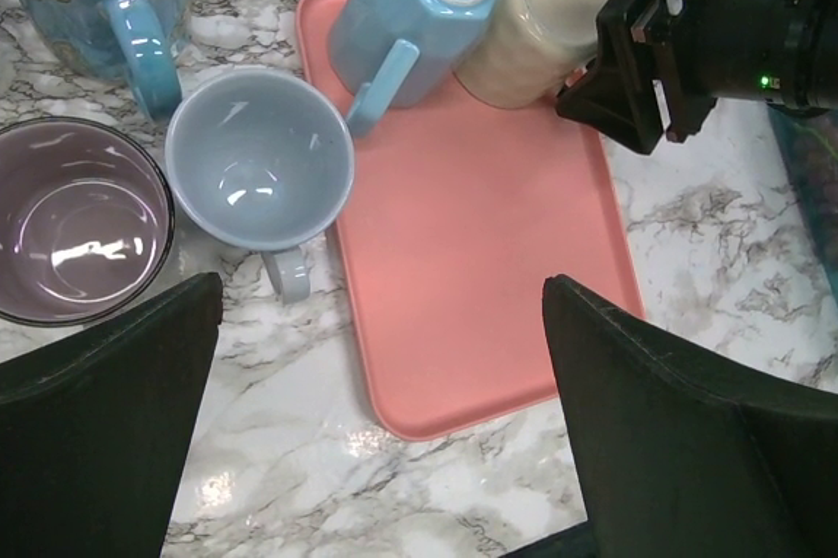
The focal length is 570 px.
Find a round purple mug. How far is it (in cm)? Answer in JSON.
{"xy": [56, 211], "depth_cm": 30.6}
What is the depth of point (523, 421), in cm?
39.2
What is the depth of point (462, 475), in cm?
37.0
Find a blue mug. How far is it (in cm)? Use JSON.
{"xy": [419, 8], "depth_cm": 29.4}
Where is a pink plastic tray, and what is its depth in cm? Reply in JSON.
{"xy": [480, 201], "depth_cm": 40.5}
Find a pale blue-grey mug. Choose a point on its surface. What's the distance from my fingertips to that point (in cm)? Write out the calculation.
Where the fingertips would meet: pixel (380, 287), depth ≈ 14.9 cm
Pale blue-grey mug: pixel (260, 156), depth ≈ 32.1 cm
Forward = object depth − fingertip depth = 32.1 − 14.9 = 17.2 cm
Right of the fingertips ≈ -7.5 cm
Down from the fingertips ≈ -5.2 cm
Total distance = √(forward² + right² + down²) = √(17.2² + (-7.5)² + (-5.2)²) = 19.5 cm
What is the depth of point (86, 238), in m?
0.314
